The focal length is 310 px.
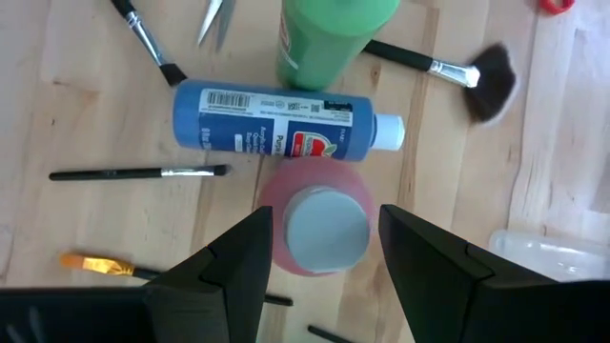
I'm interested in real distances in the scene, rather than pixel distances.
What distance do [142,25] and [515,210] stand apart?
0.353 metres

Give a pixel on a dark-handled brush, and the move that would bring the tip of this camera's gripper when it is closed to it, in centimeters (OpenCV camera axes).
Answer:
(138, 173), offset (-13.8, -1.6, 13.2)

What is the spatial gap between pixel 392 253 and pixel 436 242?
0.026 metres

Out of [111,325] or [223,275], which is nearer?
[111,325]

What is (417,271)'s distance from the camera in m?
0.084

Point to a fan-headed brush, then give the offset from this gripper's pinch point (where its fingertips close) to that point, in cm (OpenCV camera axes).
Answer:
(448, 69), offset (11.4, -10.5, 15.3)

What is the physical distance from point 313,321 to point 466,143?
205 mm

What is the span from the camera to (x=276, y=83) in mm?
253

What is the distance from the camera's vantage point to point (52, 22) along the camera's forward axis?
23.3 centimetres

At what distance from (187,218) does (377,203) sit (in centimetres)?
15.9

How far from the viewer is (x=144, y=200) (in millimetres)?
245

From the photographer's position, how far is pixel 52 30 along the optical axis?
23.3cm

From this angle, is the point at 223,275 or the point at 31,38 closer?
the point at 223,275

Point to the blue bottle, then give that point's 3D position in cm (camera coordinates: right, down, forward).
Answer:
(281, 122), at (-1.4, -3.2, 20.5)

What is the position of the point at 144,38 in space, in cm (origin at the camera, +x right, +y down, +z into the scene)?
(-12.1, -10.1, 23.6)

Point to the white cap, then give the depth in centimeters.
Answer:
[326,229], 9.9 centimeters

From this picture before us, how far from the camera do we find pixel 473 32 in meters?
0.271

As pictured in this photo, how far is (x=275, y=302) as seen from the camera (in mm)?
257

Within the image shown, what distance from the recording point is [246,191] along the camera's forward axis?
254mm

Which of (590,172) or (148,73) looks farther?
(590,172)

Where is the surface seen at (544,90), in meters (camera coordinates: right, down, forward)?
(0.222, -0.073, 0.281)
